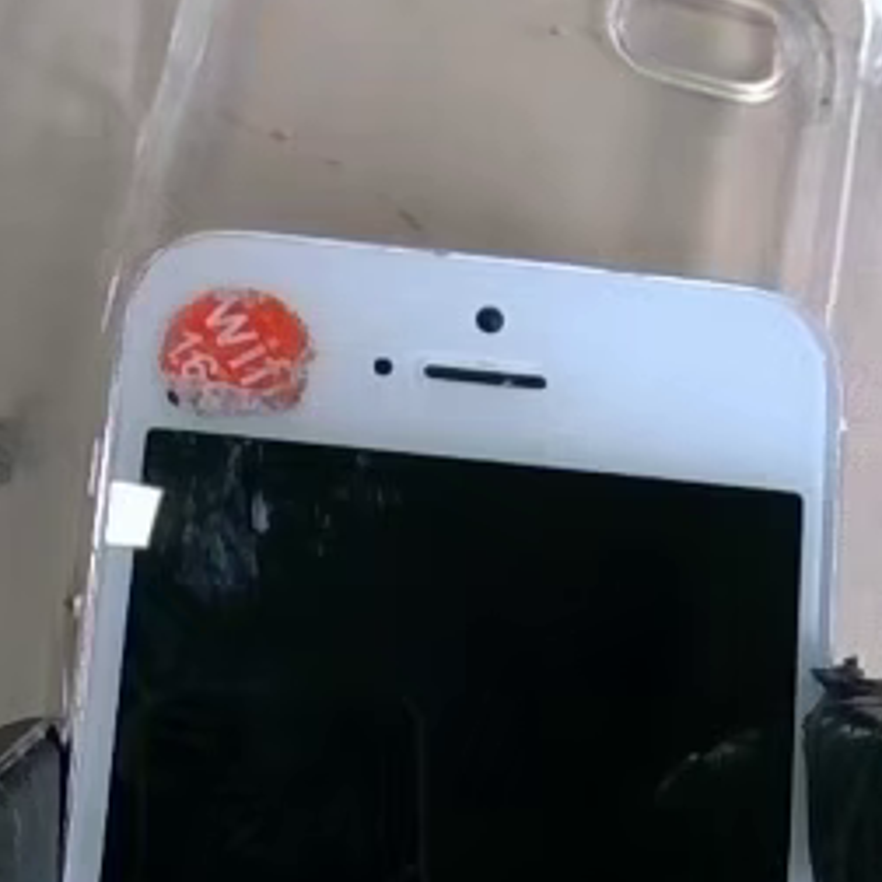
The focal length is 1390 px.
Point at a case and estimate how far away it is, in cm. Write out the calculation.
Location: (453, 36)
Edges: (177, 21), (854, 153)
Span in the image = √((854 - 177)² + (153 - 21)²) = 690 px
Physical span ≈ 5.8 cm
Distance from the camera = focal length · physical span / span in the image = 1390 · 5.8 / 690 = 11.7 cm
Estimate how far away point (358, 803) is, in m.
0.098
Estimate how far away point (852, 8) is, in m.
0.117
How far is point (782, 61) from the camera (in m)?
0.117
